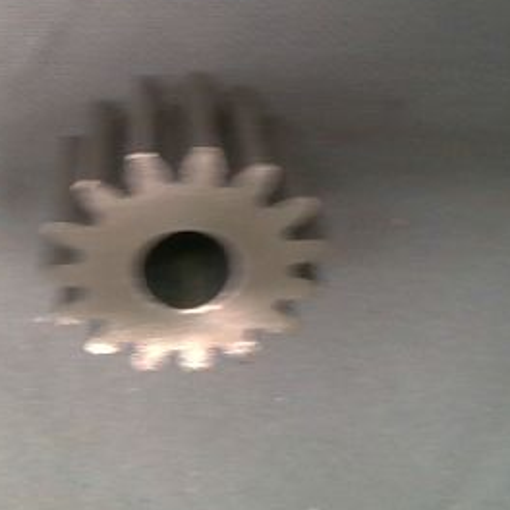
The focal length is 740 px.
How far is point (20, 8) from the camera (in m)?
0.115
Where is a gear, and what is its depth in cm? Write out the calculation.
Location: (188, 259)
Endpoints: (167, 96), (198, 367)
Span in the image = √((198 - 167)² + (367 - 96)²) = 273 px
Physical span ≈ 4.4 cm
Depth = focal length × physical span / span in the image = 740 × 4.4 / 273 = 11.9 cm
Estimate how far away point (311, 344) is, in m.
0.153
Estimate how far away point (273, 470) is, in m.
0.170
